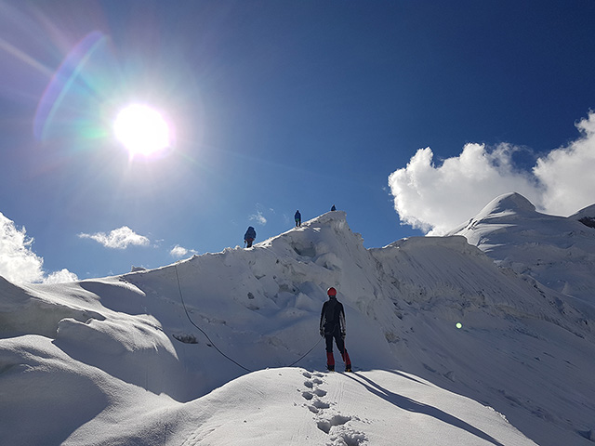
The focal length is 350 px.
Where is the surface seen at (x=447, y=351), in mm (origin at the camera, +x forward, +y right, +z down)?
(14734, 6272, 5379)

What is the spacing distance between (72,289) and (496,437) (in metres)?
5.91

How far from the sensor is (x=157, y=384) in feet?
13.7

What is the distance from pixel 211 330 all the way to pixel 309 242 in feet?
23.0

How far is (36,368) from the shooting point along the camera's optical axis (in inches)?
121

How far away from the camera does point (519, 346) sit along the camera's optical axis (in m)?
17.8

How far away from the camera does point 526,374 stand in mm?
14398

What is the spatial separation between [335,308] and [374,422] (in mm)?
3424

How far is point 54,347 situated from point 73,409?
866mm

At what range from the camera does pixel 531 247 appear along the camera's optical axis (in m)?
38.8

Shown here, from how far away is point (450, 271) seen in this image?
2350cm

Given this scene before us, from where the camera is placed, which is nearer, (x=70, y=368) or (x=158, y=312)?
(x=70, y=368)

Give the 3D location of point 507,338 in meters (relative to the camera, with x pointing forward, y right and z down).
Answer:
(18.69, 11.11, 6.13)

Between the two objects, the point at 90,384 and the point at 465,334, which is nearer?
the point at 90,384

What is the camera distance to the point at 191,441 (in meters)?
2.84

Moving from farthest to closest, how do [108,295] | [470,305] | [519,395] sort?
[470,305] → [519,395] → [108,295]

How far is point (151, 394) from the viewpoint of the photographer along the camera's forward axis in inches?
150

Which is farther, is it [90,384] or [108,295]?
[108,295]

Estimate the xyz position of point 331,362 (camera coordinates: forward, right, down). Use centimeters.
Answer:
(643, 62, 255)

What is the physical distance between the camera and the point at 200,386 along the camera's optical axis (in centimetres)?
498

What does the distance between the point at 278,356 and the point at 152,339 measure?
2.98m

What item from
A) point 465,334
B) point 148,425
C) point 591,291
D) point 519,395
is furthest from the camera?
point 591,291

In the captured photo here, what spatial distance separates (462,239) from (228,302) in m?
22.5
